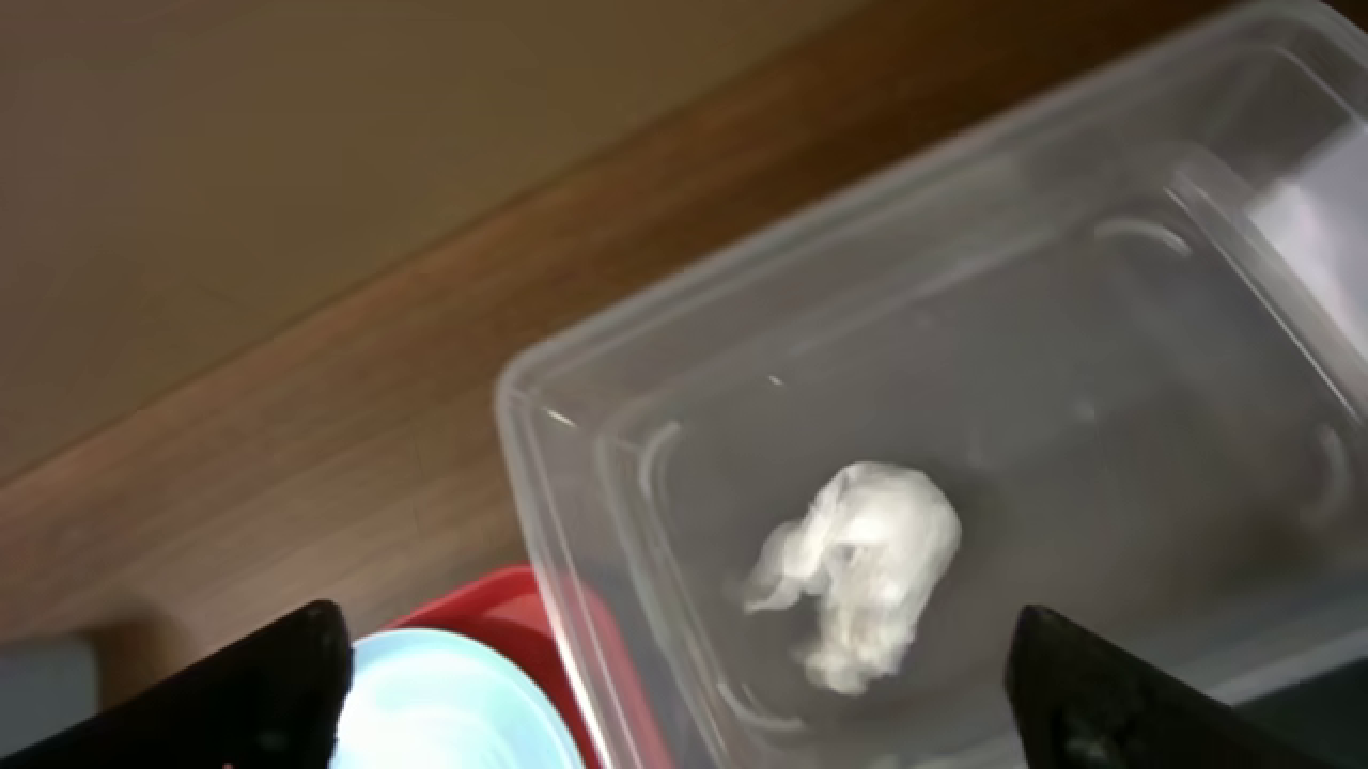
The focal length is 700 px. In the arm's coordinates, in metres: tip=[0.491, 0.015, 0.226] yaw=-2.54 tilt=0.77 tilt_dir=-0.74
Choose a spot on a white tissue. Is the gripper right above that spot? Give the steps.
White tissue: pixel (862, 556)
Where the gripper would land: (794, 619)
Error right in the image: about 0.031 m
Error up in the image: about 0.024 m
Image right, in the arm's axes = (cos(yaw), sin(yaw)) = (cos(-2.54), sin(-2.54)) = (-0.824, -0.566)
Image up, in the arm's axes = (-sin(yaw), cos(yaw)) = (0.566, -0.824)
Move = error right * image right + error up * image up = 0.031 * (-0.824, -0.566) + 0.024 * (0.566, -0.824) = (-0.012, -0.037) m
Goal = tip + move = (0.491, 0.015) + (-0.012, -0.037) = (0.479, -0.022) m
Length of the move = sqrt((-0.012)^2 + (-0.037)^2) = 0.039 m
Lined up (within 0.02 m)? 0.039 >= 0.02, so no
